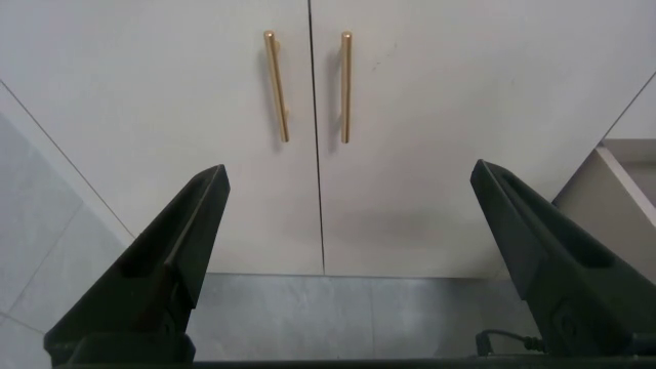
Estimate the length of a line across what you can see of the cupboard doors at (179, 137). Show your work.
Actual size ~ 35.7 cm
Endpoints: (50, 137), (314, 137)
Size in the image = 314 - 50 = 264 px
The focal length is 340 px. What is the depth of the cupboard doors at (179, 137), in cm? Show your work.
Distance = focal length * actual size / size in the image = 340 * 35.7 / 264 = 46.0 cm
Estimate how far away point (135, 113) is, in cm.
41.6
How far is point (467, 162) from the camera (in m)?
0.48
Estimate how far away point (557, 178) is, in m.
0.51
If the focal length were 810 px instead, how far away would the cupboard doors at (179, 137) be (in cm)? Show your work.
Distance = focal length * actual size / size in the image = 810 * 35.7 / 264 = 109.5 cm
